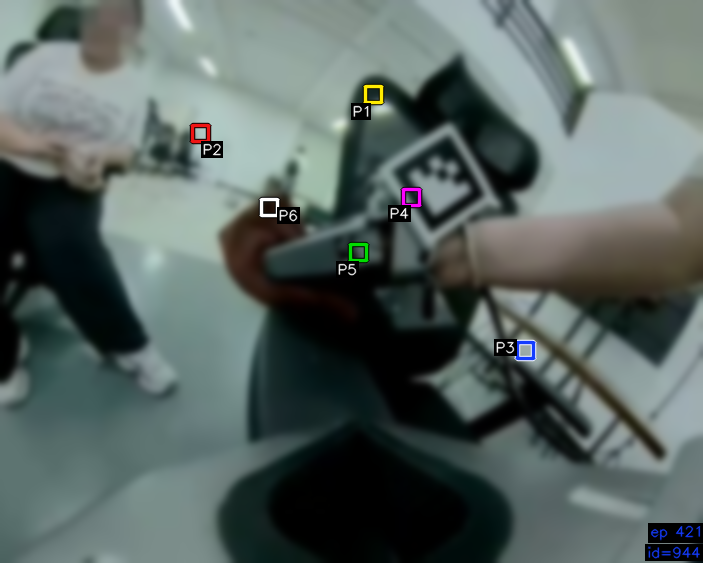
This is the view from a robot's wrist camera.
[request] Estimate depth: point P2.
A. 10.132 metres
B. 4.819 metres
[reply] B
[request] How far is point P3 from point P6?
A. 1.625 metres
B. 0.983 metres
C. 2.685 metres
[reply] C
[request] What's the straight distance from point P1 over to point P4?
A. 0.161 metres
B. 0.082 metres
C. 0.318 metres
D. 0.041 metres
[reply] C
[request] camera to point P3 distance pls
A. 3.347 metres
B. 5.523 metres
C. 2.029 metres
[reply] C
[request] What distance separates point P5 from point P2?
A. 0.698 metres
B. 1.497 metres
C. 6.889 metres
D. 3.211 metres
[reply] C
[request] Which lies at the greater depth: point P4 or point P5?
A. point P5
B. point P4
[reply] A
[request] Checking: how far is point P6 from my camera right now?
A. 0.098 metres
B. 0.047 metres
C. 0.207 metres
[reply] C
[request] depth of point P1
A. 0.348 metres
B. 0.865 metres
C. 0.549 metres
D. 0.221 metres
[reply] A
